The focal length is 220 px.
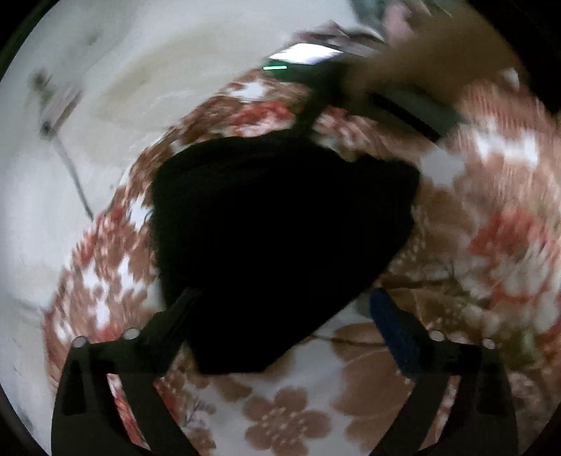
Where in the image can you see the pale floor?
(105,88)

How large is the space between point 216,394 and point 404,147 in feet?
1.436

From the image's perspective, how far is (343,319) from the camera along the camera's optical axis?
0.188 m

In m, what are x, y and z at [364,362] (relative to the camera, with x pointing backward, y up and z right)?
(-0.158, -0.118, 0.072)

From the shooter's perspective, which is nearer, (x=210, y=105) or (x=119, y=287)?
(x=119, y=287)

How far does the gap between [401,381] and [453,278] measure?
4.60 inches

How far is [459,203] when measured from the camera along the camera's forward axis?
0.689 feet

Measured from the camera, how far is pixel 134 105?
1.435ft

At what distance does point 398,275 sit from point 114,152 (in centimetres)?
75.5

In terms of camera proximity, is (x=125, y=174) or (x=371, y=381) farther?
(x=125, y=174)

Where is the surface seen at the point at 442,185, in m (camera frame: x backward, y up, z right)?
(-0.234, 0.065, 0.221)

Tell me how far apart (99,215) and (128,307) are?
42.9 centimetres

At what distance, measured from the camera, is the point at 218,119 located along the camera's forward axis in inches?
20.40

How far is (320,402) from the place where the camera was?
15.0 centimetres

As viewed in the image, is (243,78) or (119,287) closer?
(119,287)

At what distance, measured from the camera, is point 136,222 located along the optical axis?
0.479 meters

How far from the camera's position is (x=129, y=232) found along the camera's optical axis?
0.474m

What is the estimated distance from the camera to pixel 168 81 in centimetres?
45.5
